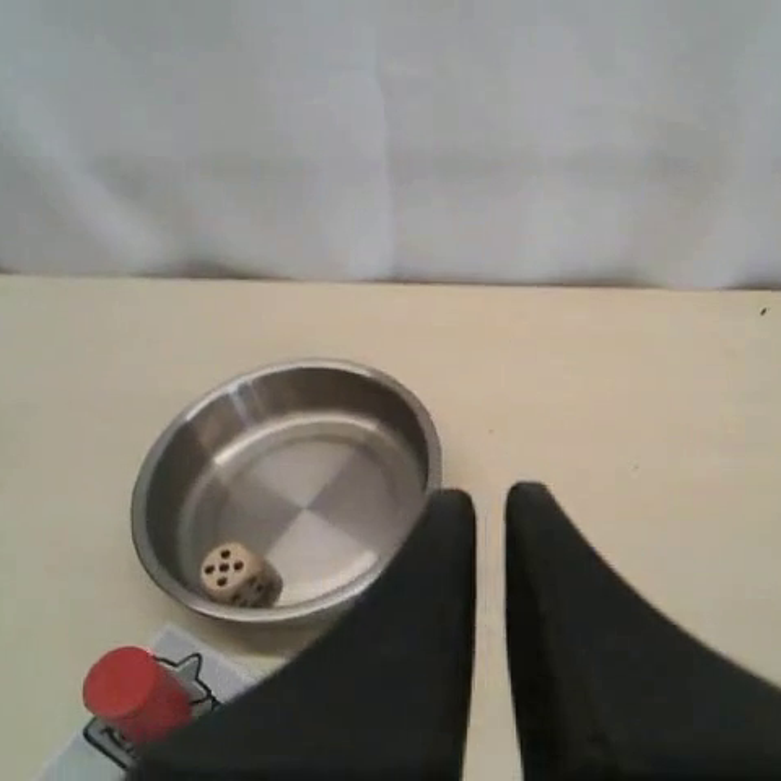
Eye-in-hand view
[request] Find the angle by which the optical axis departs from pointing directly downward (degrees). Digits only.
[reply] 40
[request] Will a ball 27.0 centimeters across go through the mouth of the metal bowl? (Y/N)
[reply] N
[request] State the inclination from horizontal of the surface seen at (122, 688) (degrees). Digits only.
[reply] 4
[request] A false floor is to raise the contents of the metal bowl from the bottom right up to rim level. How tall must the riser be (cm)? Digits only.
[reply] 4.4
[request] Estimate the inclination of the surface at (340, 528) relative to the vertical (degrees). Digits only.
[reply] 89
